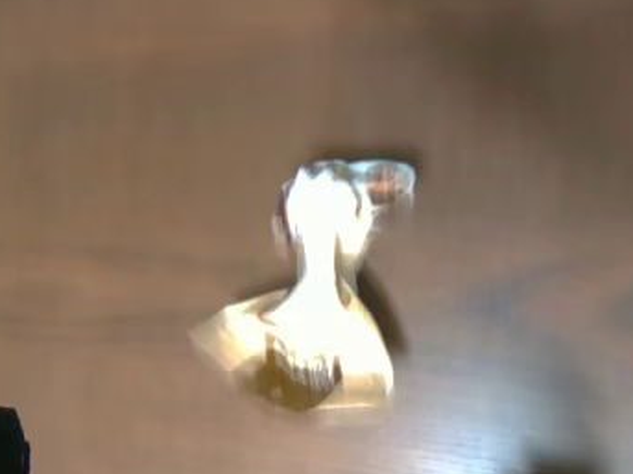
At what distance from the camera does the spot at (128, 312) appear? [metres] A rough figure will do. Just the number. 0.54
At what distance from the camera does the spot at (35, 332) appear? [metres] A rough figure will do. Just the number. 0.58
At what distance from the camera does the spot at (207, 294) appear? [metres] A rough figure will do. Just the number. 0.51
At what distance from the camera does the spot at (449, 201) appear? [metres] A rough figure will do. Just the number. 0.45
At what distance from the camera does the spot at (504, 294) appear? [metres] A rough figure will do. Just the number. 0.43
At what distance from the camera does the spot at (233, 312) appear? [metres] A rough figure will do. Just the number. 0.47
